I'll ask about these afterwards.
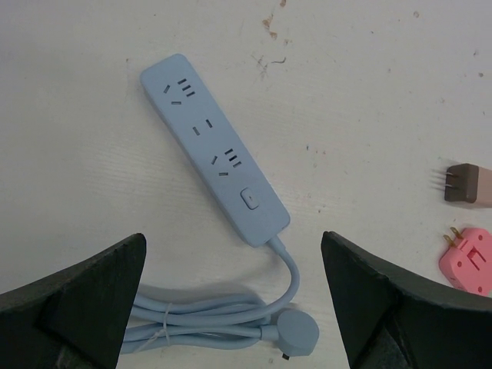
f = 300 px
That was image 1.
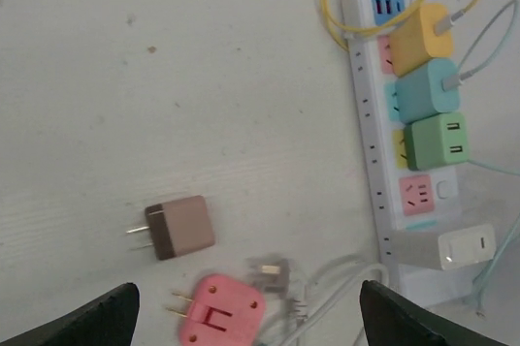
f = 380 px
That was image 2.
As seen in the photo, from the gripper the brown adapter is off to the left.
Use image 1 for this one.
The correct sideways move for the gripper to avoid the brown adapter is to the left.
